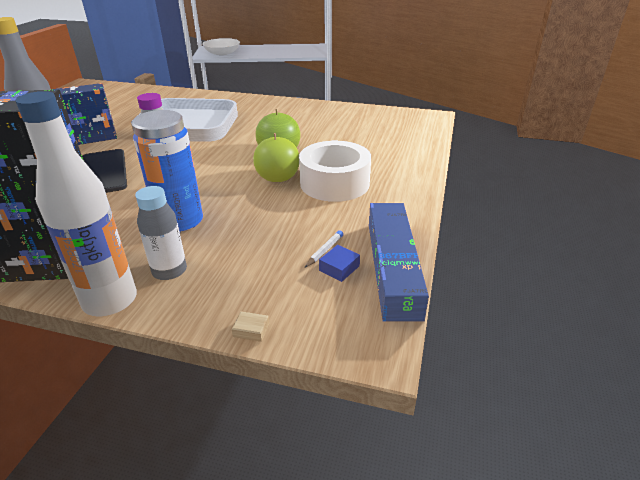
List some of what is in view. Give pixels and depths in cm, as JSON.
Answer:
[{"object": "jar", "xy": [169, 163], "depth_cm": 57.4}]

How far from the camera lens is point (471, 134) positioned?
9.162ft

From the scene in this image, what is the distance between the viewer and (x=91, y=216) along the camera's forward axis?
17.72 inches

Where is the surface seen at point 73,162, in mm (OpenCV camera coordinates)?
(-225, -71, 431)

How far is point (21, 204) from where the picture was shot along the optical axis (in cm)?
50.0

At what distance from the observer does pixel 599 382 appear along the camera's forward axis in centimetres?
137.3

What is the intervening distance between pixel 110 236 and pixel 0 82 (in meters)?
0.757

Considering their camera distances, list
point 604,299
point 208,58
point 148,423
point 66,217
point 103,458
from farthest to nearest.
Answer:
1. point 208,58
2. point 604,299
3. point 148,423
4. point 103,458
5. point 66,217

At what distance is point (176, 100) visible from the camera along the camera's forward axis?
99.4 cm

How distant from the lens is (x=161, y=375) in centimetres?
140.7

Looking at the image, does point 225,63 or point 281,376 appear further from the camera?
point 225,63

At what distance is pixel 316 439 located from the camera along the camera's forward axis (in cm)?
123.7

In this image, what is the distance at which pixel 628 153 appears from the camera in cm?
253.3

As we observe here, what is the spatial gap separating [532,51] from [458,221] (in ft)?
4.193

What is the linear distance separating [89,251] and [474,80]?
2.929 m

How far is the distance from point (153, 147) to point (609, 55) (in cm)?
261.3

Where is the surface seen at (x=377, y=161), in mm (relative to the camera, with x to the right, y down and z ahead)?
(98, -134, 805)

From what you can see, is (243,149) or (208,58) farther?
(208,58)
